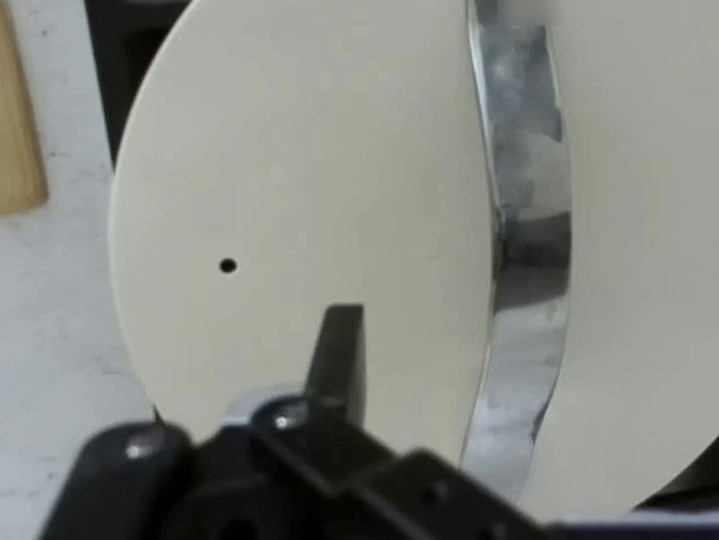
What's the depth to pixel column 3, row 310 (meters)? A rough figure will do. 0.28 m.
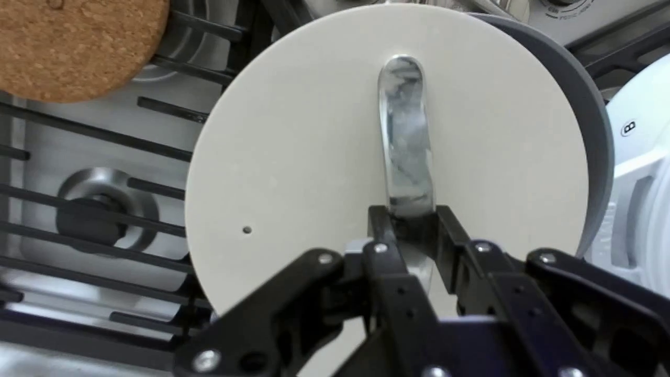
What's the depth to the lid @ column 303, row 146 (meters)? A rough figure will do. 0.17 m.
